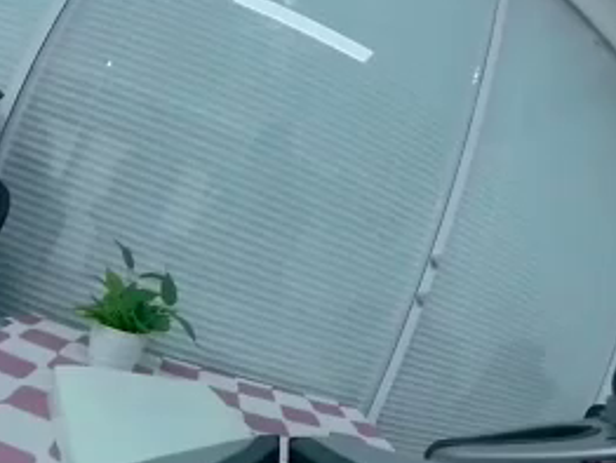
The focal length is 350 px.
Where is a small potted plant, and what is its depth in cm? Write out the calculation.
Location: (137, 304)
Edge pixels: (89, 320), (175, 288)
Size in pixels = sqrt((175 - 89)**2 + (320 - 288)**2) = 92 px
Actual size ~ 15.8 cm
Depth = focal length * actual size / size in pixels = 350 * 15.8 / 92 = 60.1 cm
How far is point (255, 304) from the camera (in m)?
0.82
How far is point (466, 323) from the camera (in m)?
0.95
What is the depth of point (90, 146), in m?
0.71
